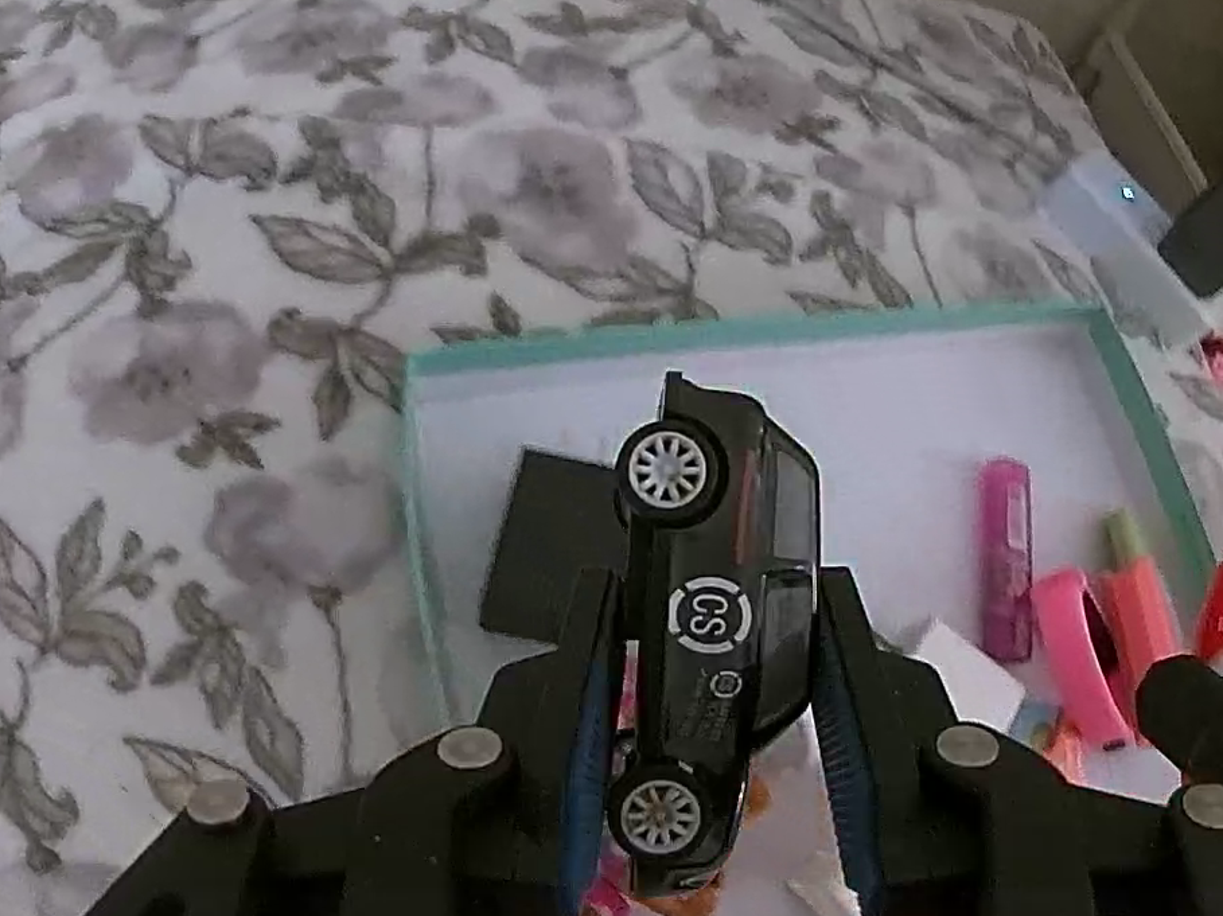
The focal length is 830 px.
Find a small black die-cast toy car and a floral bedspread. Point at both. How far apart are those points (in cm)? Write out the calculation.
Small black die-cast toy car: at (720, 499), depth: about 10.7 cm
Floral bedspread: at (39, 280), depth: about 24.0 cm
Gap in the image plane: about 26.4 cm
Depth gap = 24.0 - 10.7 = 13.3 cm
Total distance = sqrt(gap in the image plane^2 + depth gap^2) = sqrt(26.4^2 + 13.3^2) = 29.6 cm
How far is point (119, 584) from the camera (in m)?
0.206
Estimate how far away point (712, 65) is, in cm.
39.0
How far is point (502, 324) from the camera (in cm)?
28.6
